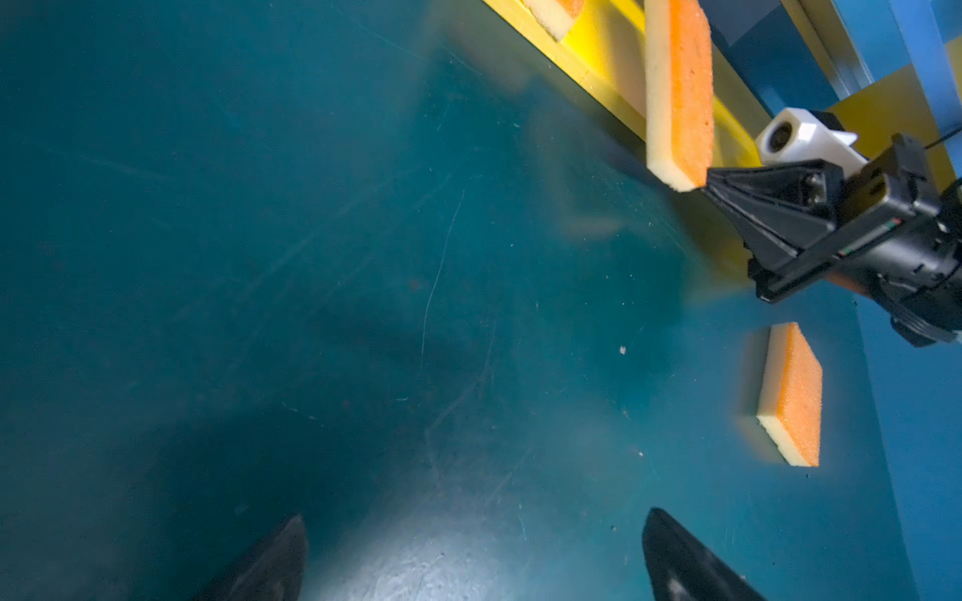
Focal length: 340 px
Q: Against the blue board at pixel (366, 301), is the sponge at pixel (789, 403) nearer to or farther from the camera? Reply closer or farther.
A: farther
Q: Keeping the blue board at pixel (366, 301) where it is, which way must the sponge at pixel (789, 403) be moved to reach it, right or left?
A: left
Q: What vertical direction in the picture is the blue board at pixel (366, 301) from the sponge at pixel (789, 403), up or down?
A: up
